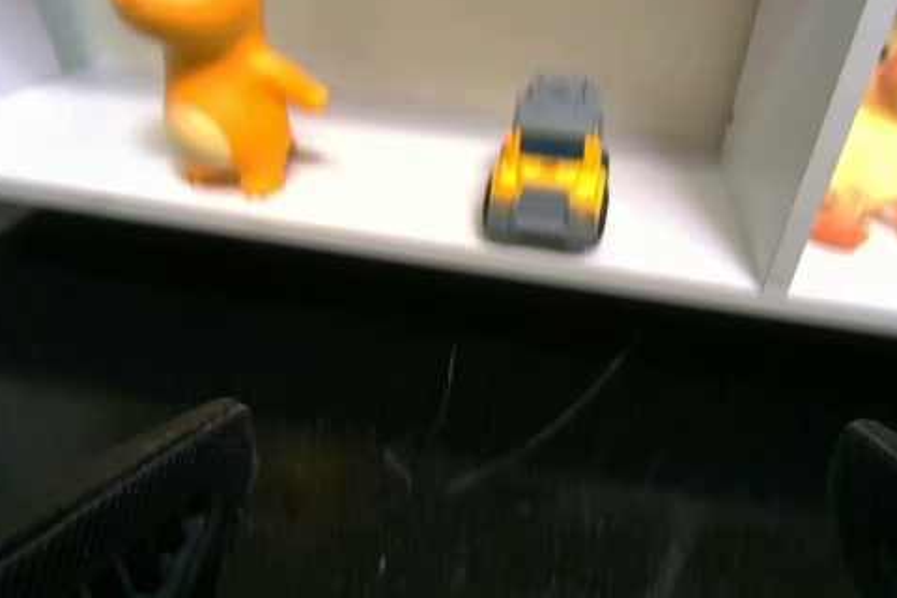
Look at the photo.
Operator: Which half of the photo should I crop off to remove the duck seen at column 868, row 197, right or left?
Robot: right
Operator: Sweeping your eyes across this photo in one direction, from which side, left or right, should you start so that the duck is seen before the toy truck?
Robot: right
